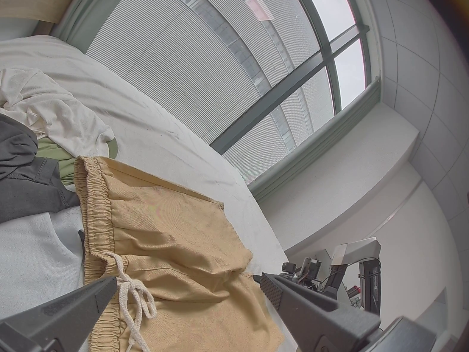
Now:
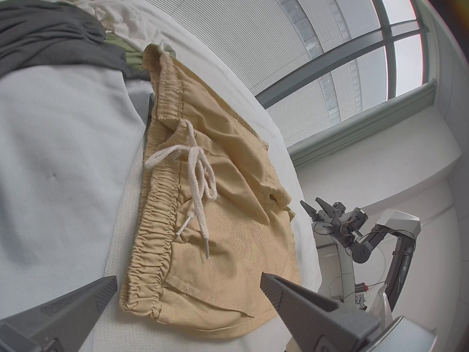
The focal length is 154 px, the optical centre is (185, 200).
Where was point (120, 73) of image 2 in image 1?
[46, 214]
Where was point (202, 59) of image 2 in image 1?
[152, 127]
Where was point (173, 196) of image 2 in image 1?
[114, 326]
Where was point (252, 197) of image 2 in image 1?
[200, 292]
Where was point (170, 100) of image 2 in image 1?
[99, 232]
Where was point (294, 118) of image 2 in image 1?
[250, 157]
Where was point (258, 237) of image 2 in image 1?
[216, 317]
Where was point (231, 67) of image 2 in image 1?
[185, 121]
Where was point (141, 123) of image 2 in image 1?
[75, 259]
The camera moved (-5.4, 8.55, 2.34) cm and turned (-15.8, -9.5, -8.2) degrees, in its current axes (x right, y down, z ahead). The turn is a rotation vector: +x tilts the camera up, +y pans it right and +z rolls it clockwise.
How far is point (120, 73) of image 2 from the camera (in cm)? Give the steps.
Same point in image 1: (46, 214)
Lens distortion: too large to triangulate
Depth by eye ≈ 12.2 cm
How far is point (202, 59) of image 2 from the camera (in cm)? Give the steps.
Same point in image 1: (152, 127)
Lens distortion: too large to triangulate
Depth by eye ≈ 43.2 cm
